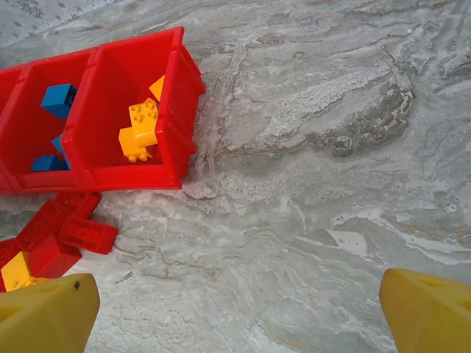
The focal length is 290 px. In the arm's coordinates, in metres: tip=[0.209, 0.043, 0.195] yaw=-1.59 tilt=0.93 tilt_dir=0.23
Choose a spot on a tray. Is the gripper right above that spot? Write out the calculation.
Tray: pixel (132, 176)
Spot straight below the gripper: (304, 302)
Gap right in the image ~ -0.162 m
Gap up in the image ~ 0.128 m
Image right, in the arm's axes = (cos(yaw), sin(yaw)) = (cos(-1.59), sin(-1.59)) = (-0.019, -1.000)
Image up, in the arm's axes = (-sin(yaw), cos(yaw)) = (1.000, -0.019)
Move = gap right * image right + gap up * image up = -0.162 * (-0.019, -1.000) + 0.128 * (1.000, -0.019) = (0.131, 0.160) m
New position = tip + move = (0.209, 0.043) + (0.131, 0.160) = (0.340, 0.203) m
Distance to move = sqrt(0.131**2 + 0.160**2) = 0.207 m
Lined up (within 0.02 m)? 0.207 >= 0.02, so no
